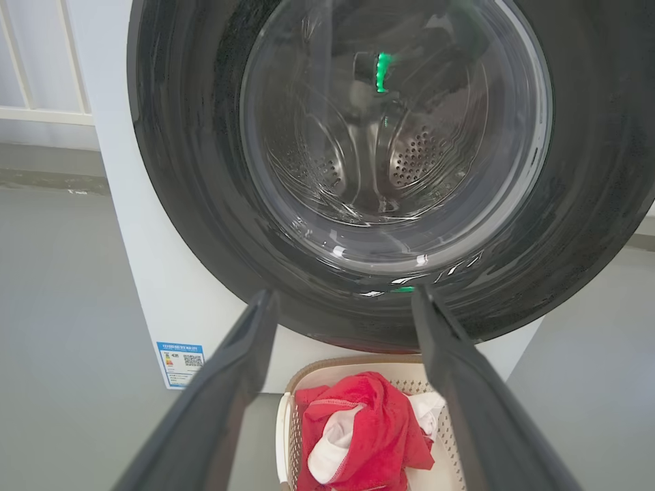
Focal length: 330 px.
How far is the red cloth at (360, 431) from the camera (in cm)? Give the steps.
Physical span ≈ 15.1 cm
Endpoints: (301, 432), (421, 431)
Span in pixels = sqrt((421 - 301)^2 + (432 - 431)^2) = 120 px
Distance from the camera = focal length * physical span / span in pixels = 330 * 15.1 / 120 = 41.5 cm
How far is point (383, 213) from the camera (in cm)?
41.4
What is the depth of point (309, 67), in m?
0.326
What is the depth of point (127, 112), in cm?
31.6
